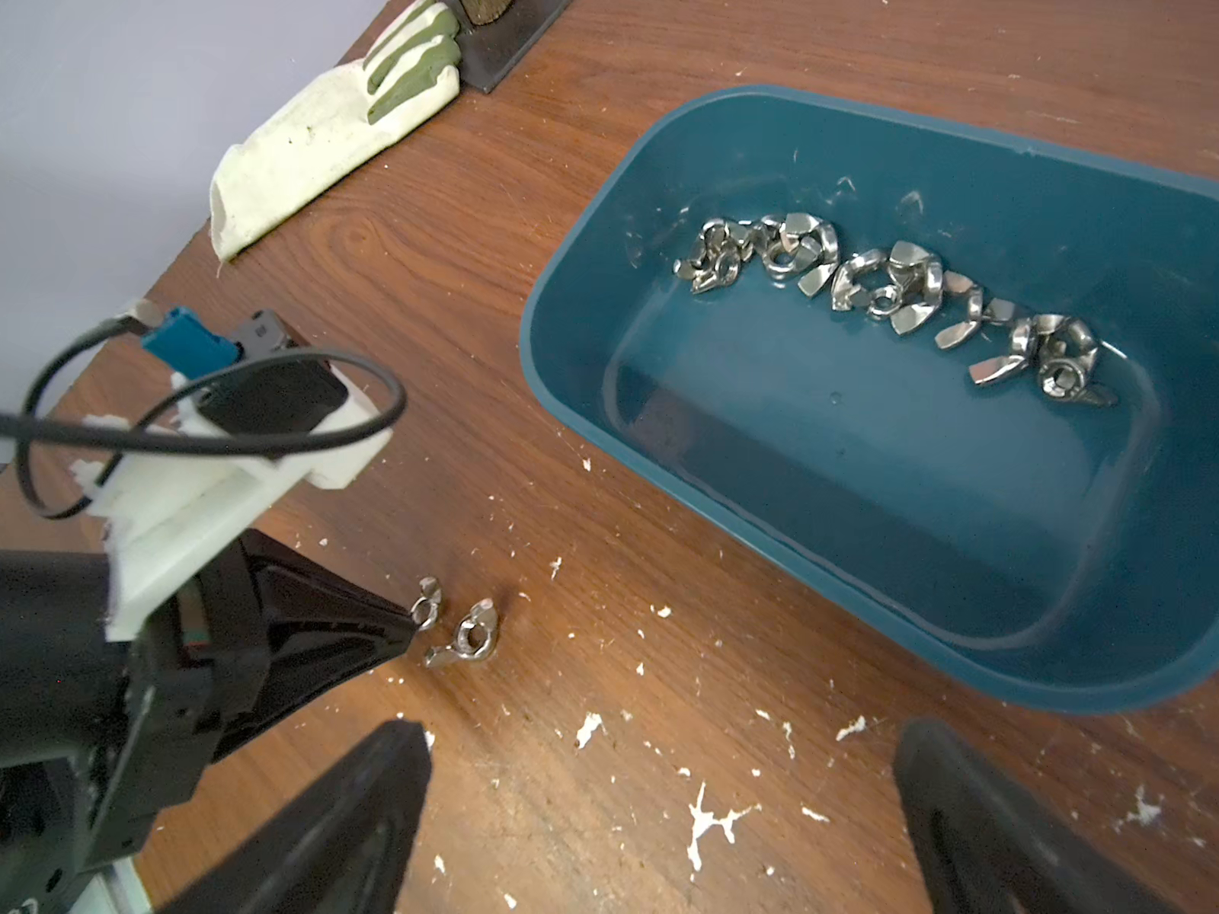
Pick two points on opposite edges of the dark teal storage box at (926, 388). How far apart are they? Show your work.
Real size ≈ 16.6 cm
Opposite edges: (823, 593), (1050, 145)
Size in the image = sqrt((1050 - 823)^2 + (593 - 145)^2) = 502 px
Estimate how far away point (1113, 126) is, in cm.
25.0
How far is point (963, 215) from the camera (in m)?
0.209
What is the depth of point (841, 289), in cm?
24.6
